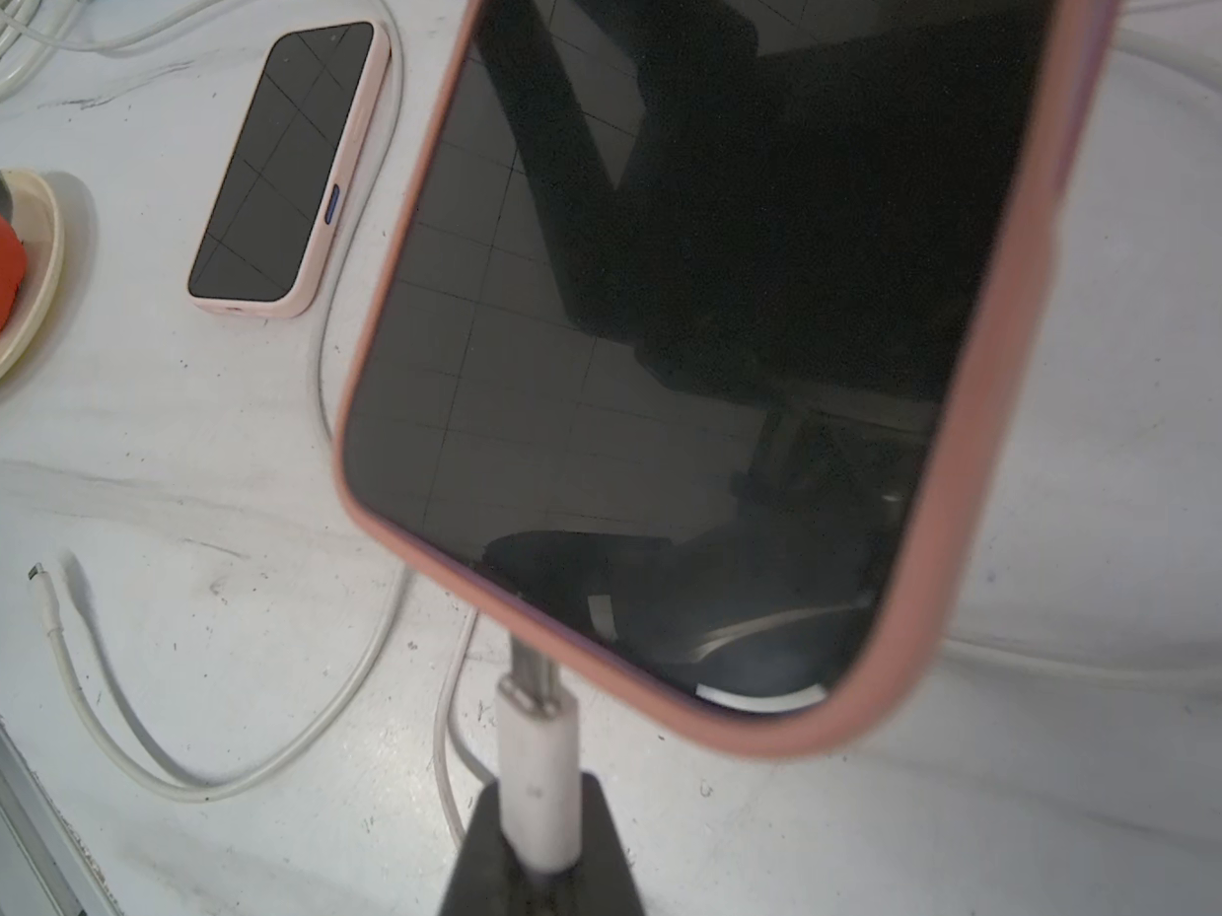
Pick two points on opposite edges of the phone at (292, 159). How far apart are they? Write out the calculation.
Real size ≈ 15.0 cm
Edges: (243, 312), (336, 25)
Size in pixels = sqrt((336 - 243)^2 + (312 - 25)^2) = 302 px
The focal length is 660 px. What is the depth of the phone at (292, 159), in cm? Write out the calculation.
Distance from the camera = focal length * real size / size in pixels = 660 * 15.0 / 302 = 32.8 cm
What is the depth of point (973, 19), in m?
0.059
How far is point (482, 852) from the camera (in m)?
0.072
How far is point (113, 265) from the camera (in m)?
0.366
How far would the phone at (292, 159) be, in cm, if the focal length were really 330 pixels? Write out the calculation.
Distance from the camera = focal length * real size / size in pixels = 330 * 15.0 / 302 = 16.4 cm
